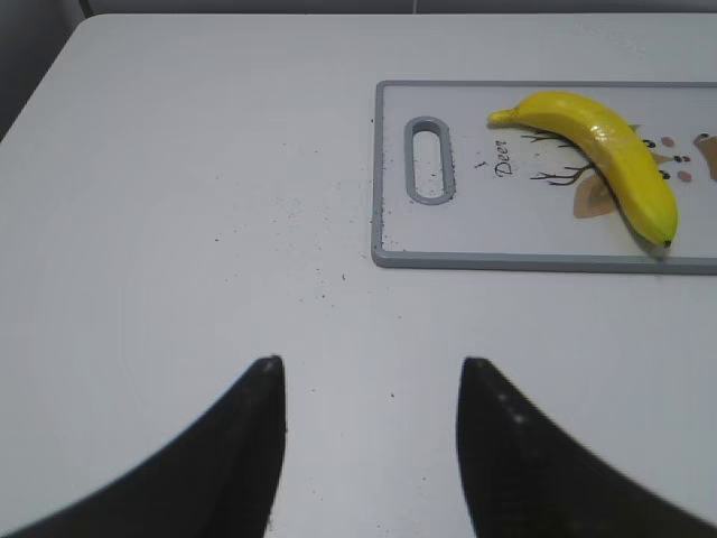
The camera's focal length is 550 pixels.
- Compare the depth of the spot at (680, 142) and the spot at (539, 464); which is closer to the camera?
- Of the spot at (680, 142) and the spot at (539, 464), the shallower in depth is the spot at (539, 464).
- How far into the scene is the spot at (680, 218), counting from the camera?
- The camera sees the spot at (680, 218) at a depth of 41.7 centimeters.
- How far back from the lens is the spot at (437, 428)?
- In camera coordinates, the spot at (437, 428) has a depth of 32.4 centimeters.
- The spot at (139, 315) to the spot at (680, 218), how far?
- Taking depth into account, the spot at (139, 315) and the spot at (680, 218) are 40.2 centimeters apart.
- Estimate the distance from the camera to the spot at (139, 315).
- From the lens, the spot at (139, 315) is about 38.4 centimeters away.
- Q: distance between the spot at (437, 428) and the spot at (539, 464)?
- Between the spot at (437, 428) and the spot at (539, 464), the distance is 25.7 centimeters.
- Which is the more distant of the spot at (587, 237) and the spot at (344, 54)?
- Of the two, the spot at (587, 237) and the spot at (344, 54), the farther is the spot at (344, 54).
- In the actual world, the spot at (680, 142) is how far from the spot at (587, 237)?
- The segment joining the spot at (680, 142) and the spot at (587, 237) has a length of 14.4 centimeters.
